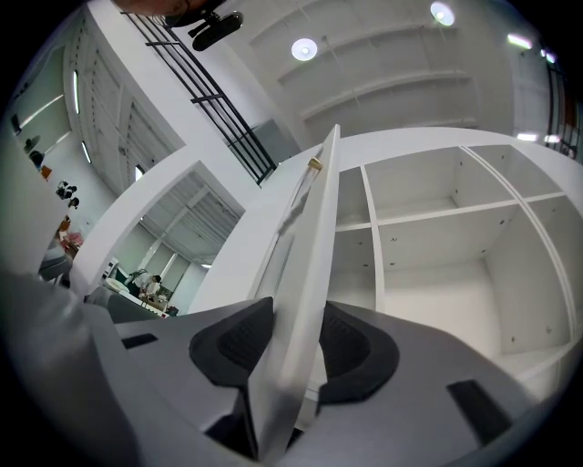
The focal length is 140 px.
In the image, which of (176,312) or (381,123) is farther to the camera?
(176,312)

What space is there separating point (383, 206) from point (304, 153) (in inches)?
73.05

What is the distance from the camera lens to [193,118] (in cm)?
108.2

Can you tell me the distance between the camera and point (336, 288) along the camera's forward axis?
1.509 ft

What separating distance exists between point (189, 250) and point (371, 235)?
6.41 meters

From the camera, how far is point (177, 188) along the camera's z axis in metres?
1.99

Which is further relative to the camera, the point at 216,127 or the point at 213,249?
the point at 213,249

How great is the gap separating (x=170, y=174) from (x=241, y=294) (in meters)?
1.20

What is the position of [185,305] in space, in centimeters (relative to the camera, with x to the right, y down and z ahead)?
(-472.5, 322.9, 471.0)

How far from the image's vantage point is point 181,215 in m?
2.46

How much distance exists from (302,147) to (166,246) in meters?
6.50

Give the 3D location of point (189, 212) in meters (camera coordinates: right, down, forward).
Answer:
(-2.091, -0.393, 2.401)

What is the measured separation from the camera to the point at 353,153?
116.5 centimetres

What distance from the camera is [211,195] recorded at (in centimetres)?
193.8

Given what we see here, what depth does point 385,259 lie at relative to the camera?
35.4 centimetres

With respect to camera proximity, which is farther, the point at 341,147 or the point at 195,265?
the point at 195,265

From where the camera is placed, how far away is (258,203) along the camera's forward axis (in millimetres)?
1559
